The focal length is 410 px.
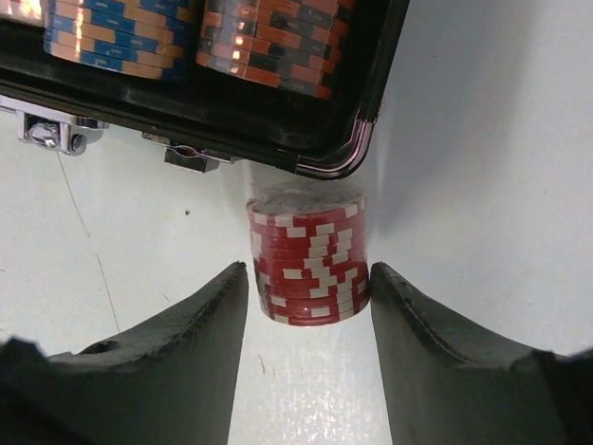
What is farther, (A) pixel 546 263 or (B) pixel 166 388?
(A) pixel 546 263

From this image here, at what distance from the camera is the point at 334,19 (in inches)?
4.01

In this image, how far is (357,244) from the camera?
13.0cm

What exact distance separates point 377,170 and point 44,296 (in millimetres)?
164

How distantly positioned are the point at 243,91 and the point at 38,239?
0.435 feet

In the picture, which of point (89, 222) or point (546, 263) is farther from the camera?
point (89, 222)

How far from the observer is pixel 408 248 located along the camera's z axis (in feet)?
0.523

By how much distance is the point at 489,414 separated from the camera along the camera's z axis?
0.053 meters

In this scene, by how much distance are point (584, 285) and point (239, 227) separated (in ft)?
0.449

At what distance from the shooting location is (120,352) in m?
0.071

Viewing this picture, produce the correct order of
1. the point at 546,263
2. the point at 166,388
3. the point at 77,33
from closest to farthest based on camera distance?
the point at 166,388
the point at 77,33
the point at 546,263

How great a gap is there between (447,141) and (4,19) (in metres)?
0.150

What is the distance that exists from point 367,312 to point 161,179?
0.101 m

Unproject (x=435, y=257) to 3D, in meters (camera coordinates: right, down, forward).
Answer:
(0.055, 0.014, 0.159)

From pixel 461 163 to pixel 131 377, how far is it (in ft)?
0.426

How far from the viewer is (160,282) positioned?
0.182 meters

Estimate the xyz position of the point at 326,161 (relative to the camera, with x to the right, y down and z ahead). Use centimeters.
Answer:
(0.9, -1.7, 11.5)

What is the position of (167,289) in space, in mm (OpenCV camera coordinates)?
(-57, 30, 183)

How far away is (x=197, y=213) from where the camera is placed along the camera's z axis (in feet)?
0.557

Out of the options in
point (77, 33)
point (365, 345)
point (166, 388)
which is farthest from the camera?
point (365, 345)

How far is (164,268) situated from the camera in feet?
0.590

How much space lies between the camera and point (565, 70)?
133mm

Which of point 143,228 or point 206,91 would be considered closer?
point 206,91
